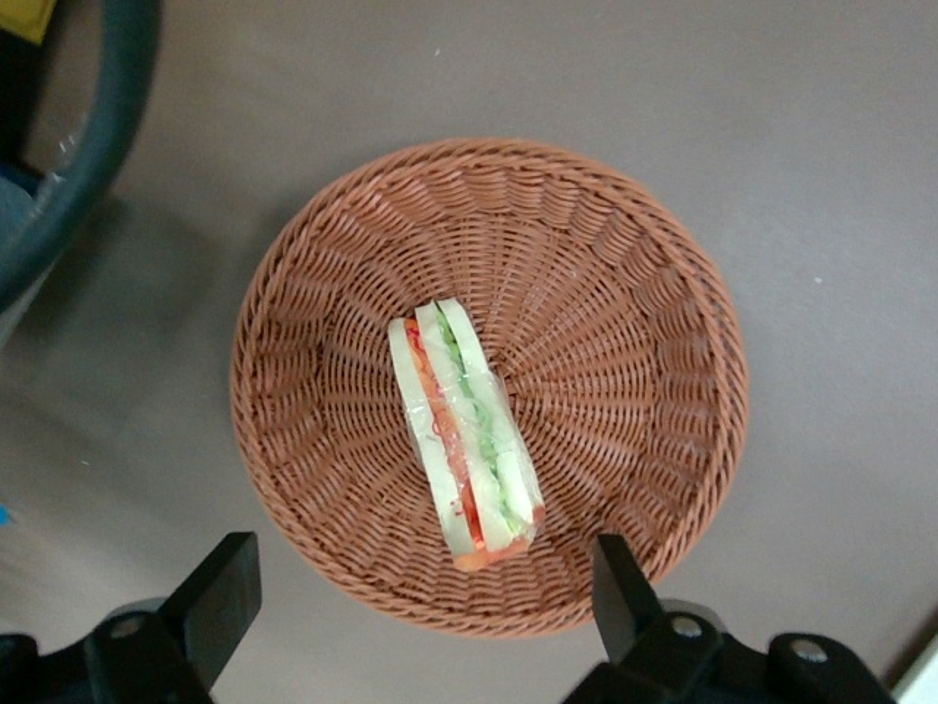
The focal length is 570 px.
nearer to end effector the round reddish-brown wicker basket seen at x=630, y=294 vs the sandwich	the sandwich
